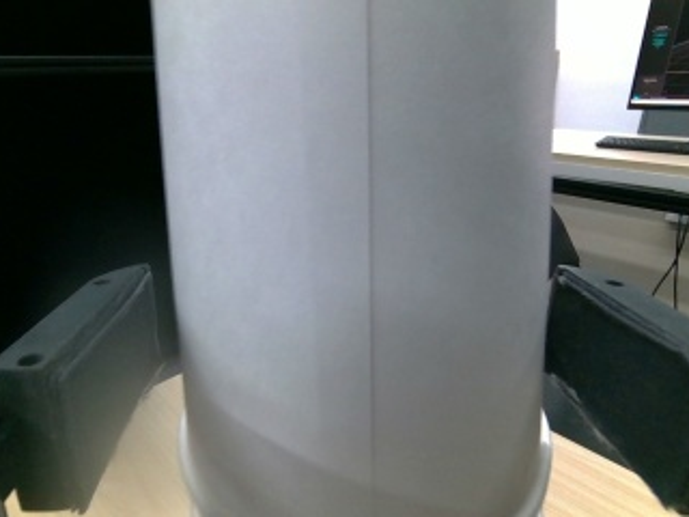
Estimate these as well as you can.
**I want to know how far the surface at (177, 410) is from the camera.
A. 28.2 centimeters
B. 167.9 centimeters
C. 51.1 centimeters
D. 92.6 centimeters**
C

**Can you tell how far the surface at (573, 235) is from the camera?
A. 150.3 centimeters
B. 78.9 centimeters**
A

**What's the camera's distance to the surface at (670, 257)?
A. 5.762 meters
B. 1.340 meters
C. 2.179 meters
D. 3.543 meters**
B

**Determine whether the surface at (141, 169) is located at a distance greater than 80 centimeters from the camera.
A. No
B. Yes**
B

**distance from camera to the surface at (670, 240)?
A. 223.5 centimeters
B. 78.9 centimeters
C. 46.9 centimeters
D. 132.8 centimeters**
D

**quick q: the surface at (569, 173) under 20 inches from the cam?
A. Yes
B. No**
B

